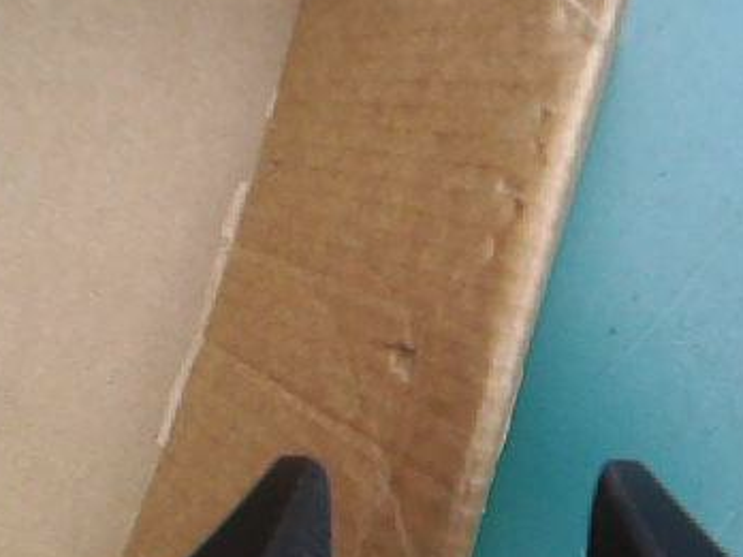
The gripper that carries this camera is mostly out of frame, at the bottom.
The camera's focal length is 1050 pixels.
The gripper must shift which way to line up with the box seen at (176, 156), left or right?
left

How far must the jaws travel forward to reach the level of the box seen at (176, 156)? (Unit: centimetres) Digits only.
14.9

